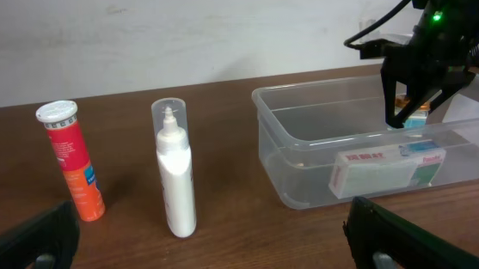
To set a sponge in the same half of the image as the part of the container at pixel (320, 117), should the robot put it in the left or right half? -> right
Would the left arm have the shorter reach to the container at pixel (320, 117), if arms stood at the photo's left and right edges? -> no
